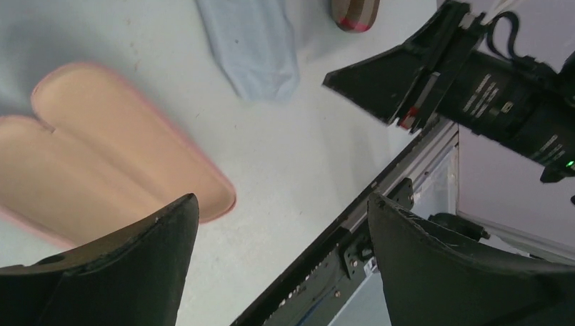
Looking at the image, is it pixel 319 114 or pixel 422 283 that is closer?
pixel 422 283

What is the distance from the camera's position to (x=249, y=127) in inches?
12.21

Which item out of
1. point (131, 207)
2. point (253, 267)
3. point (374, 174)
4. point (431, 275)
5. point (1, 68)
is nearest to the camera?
point (431, 275)

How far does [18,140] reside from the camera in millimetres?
194

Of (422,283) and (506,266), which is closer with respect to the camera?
(506,266)

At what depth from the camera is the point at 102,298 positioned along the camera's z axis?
0.232 feet

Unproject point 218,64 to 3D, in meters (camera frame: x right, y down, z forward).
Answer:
(-0.062, -0.088, 0.274)

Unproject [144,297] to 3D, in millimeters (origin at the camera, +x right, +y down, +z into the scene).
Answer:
(-43, 40, 91)

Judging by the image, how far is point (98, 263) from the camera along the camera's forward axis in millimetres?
70

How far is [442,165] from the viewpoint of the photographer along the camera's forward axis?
25.57 inches

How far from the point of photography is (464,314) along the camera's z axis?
6.9 cm

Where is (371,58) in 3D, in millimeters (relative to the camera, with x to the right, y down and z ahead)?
(73, -90, 266)

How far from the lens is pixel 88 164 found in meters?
0.222

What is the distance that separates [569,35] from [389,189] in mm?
341

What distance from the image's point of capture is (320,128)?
0.380 m

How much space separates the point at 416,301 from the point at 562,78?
0.193 m

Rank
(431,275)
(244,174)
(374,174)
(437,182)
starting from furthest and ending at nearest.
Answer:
(437,182) → (374,174) → (244,174) → (431,275)

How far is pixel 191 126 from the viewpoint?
26.9 cm

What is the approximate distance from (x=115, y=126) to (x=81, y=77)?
5.1cm

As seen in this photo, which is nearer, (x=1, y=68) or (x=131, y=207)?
(x=1, y=68)

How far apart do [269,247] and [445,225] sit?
9.70 inches

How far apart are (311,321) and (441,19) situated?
1.360 ft
